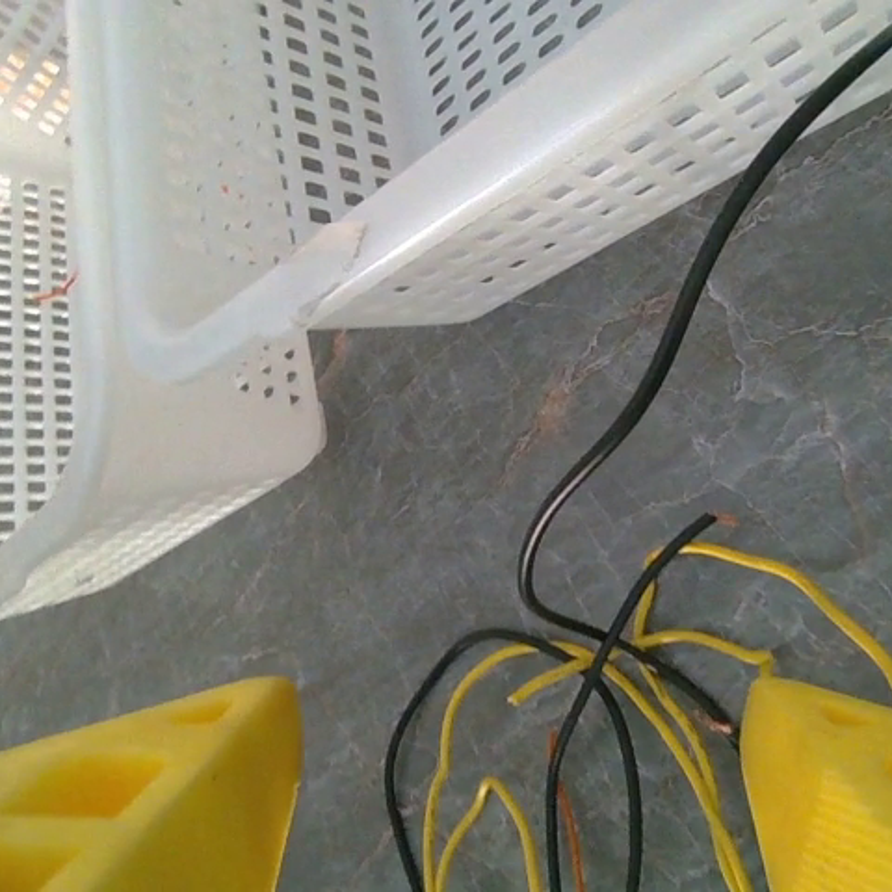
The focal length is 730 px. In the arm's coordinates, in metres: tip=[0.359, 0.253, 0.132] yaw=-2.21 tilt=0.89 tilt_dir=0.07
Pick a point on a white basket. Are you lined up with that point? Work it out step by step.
White basket: pixel (242, 129)
Going straight down, the gripper lands at: (802, 643)
Gap right in the image ≈ -0.139 m
Gap up in the image ≈ 0.157 m
Image right, in the arm's axes = (cos(yaw), sin(yaw)) = (cos(-2.21), sin(-2.21)) = (-0.597, -0.803)
Image up, in the arm's axes = (-sin(yaw), cos(yaw)) = (0.803, -0.597)
Move = gap right × image right + gap up × image up = -0.139 × (-0.597, -0.803) + 0.157 × (0.803, -0.597) = (0.209, 0.018) m
Target = tip + move = (0.359, 0.253) + (0.209, 0.018) = (0.568, 0.271) m
Length of the move = √(0.209² + 0.018²) = 0.210 m
Lined up (within 0.02 m)? 0.210 ≥ 0.02, so no
